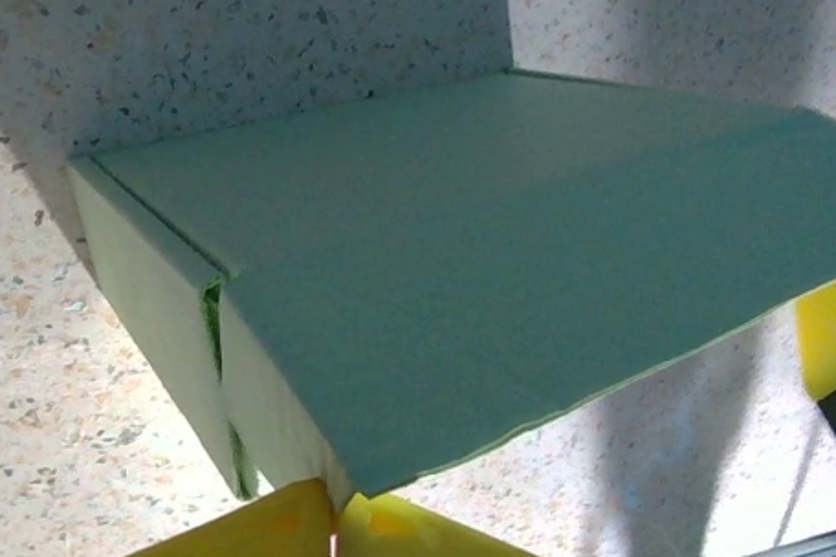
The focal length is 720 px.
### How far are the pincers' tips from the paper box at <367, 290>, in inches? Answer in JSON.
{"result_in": 1.4}

